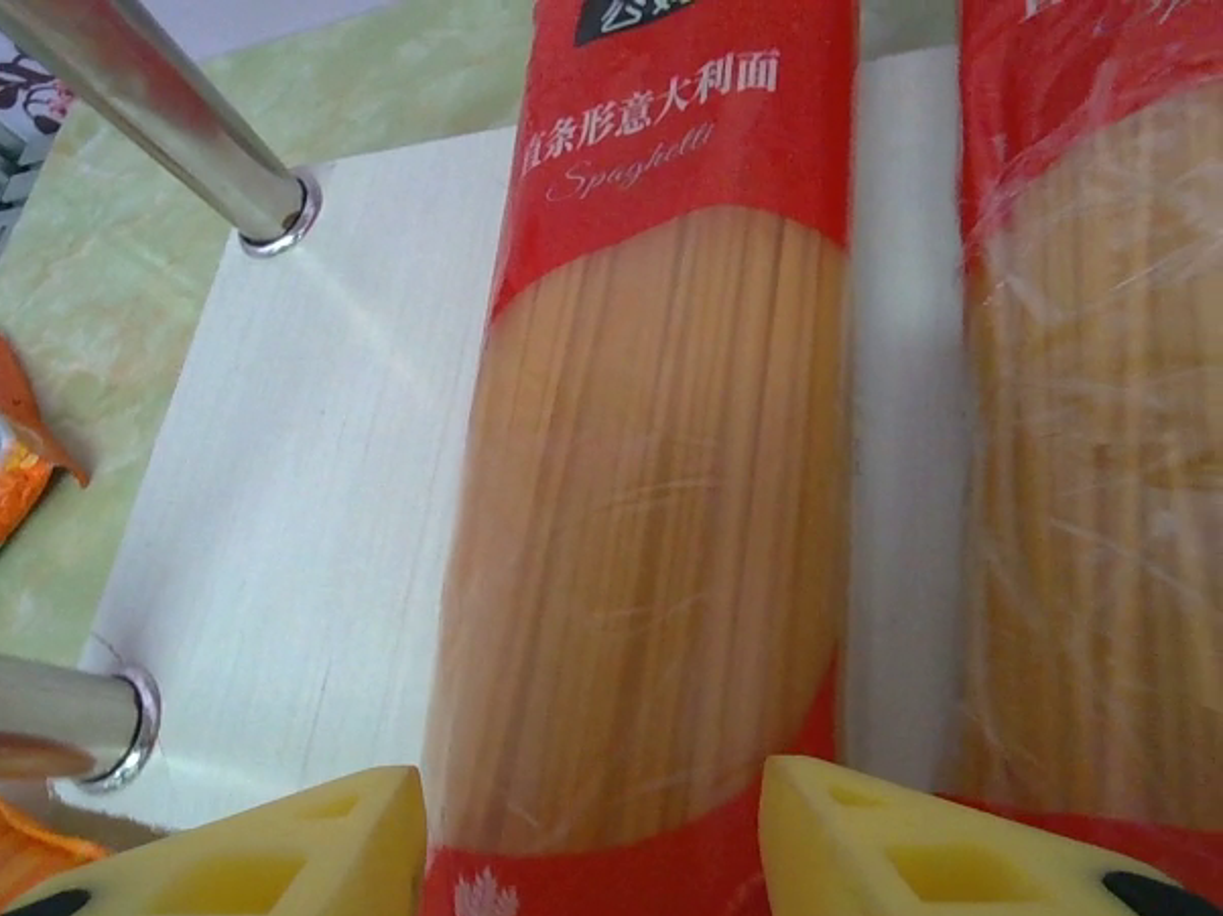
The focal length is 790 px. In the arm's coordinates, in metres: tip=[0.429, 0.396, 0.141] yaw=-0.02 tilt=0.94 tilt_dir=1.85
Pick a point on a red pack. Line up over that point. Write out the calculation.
Red pack: at (655, 506)
Going straight down, the gripper lands at: (642, 806)
Error right in the image ≈ 0.003 m
Error up in the image ≈ 0.047 m
Image right, in the arm's axes = (cos(yaw), sin(yaw)) = (cos(-0.02), sin(-0.02)) = (1.000, -0.020)
Image up, in the arm's axes = (-sin(yaw), cos(yaw)) = (0.020, 1.000)
Move = error right × image right + error up × image up = 0.003 × (1.000, -0.020) + 0.047 × (0.020, 1.000) = (0.004, 0.047) m
Goal = tip + move = (0.429, 0.396) + (0.004, 0.047) = (0.433, 0.443) m
Length of the move = √(0.004² + 0.047²) = 0.047 m
Lined up before the move (within 0.02 m)? 0.047 ≥ 0.02, so no
